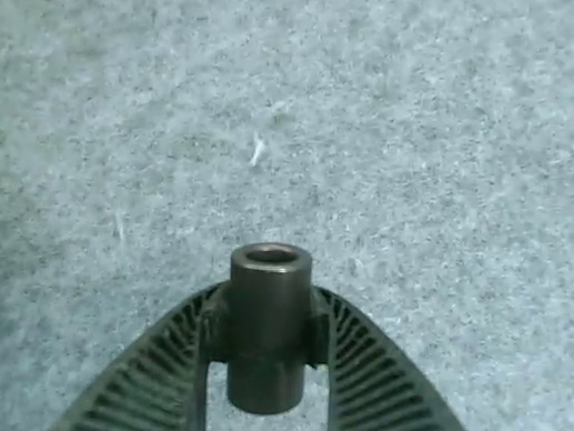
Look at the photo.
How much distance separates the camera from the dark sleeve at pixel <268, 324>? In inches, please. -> Roughly 4.3in.
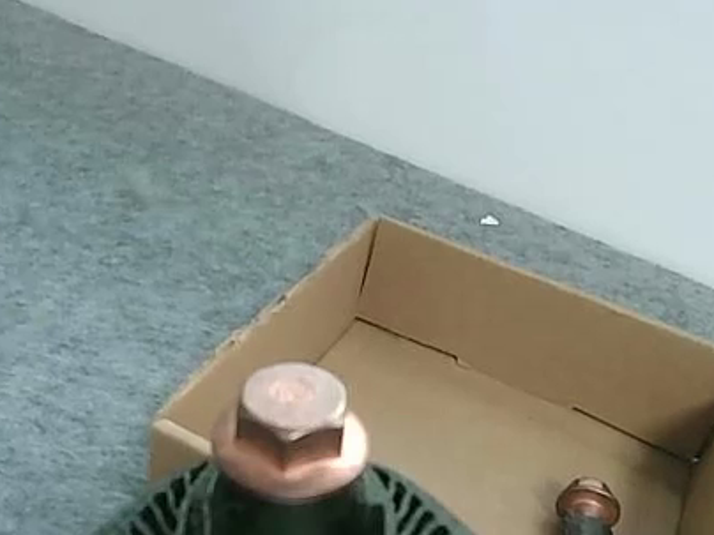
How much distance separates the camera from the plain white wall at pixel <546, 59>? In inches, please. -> Roughly 17.6in.
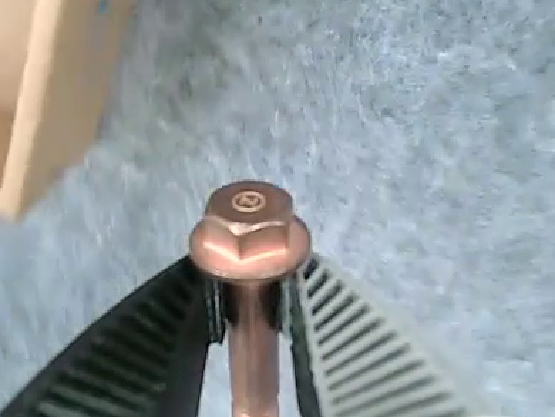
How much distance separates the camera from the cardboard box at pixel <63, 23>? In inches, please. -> Roughly 4.8in.
